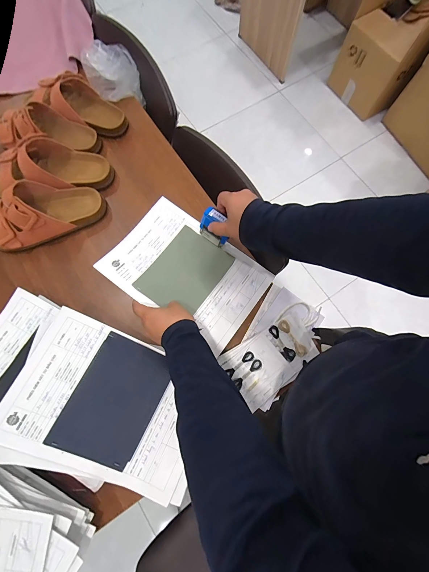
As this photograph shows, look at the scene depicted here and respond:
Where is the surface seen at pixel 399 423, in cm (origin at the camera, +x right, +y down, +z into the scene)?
(15.1, 11.2, 21.0)

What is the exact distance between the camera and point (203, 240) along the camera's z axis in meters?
0.53

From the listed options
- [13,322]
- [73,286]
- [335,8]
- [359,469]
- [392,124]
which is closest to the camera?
[359,469]

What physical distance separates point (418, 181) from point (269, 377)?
159.3 cm

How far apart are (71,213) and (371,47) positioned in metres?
1.64

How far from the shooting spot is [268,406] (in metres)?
0.46

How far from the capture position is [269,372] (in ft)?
1.51

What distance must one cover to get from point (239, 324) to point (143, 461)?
0.28 m

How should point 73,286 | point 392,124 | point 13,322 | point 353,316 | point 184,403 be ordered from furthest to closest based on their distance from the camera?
point 392,124 > point 353,316 > point 73,286 > point 13,322 > point 184,403

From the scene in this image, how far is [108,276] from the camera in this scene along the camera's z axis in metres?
0.49

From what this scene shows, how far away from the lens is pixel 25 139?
1.583 ft

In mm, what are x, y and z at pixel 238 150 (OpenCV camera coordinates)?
(141, -776, 1477)

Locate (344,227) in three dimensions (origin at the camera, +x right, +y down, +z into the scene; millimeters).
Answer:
(163, -73, 322)

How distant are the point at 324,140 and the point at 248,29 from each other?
0.78 meters

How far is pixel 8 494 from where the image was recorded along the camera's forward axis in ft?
1.19

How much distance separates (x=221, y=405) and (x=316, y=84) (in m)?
1.91

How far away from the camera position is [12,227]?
0.48 meters

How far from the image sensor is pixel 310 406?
1.009 ft

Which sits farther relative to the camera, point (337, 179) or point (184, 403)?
point (337, 179)

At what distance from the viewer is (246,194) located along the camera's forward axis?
427mm

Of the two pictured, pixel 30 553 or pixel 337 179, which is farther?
pixel 337 179

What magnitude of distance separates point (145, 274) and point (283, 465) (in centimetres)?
38.9

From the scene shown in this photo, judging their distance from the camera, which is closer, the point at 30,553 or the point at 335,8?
the point at 30,553
